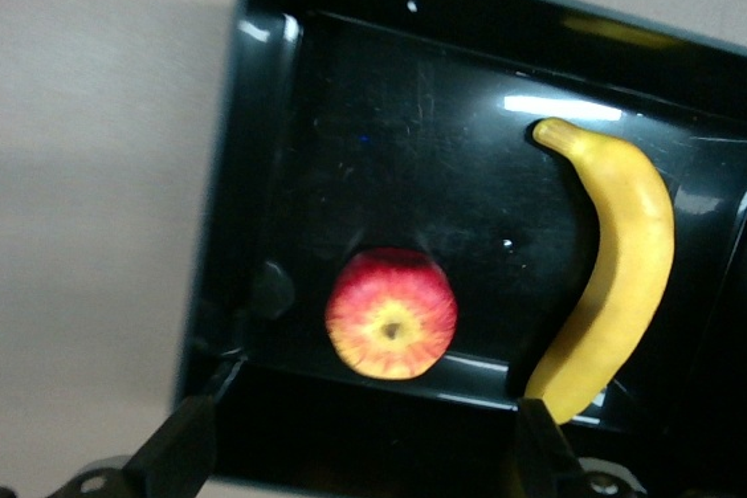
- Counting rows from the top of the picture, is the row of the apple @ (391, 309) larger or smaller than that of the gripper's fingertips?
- The row number is smaller for the apple @ (391, 309).
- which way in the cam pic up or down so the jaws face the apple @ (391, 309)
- As shown by the wrist cam, the gripper reaches the apple @ (391, 309) in aim by moving up.
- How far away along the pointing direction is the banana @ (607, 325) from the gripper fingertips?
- The approach-axis offset between the TCP and the banana @ (607, 325) is 13 centimetres.
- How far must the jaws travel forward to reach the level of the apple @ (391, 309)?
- Moving straight along its axis, the tool tip reaches the level of the apple @ (391, 309) after 10 centimetres.
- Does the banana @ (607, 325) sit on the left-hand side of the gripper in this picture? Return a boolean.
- False
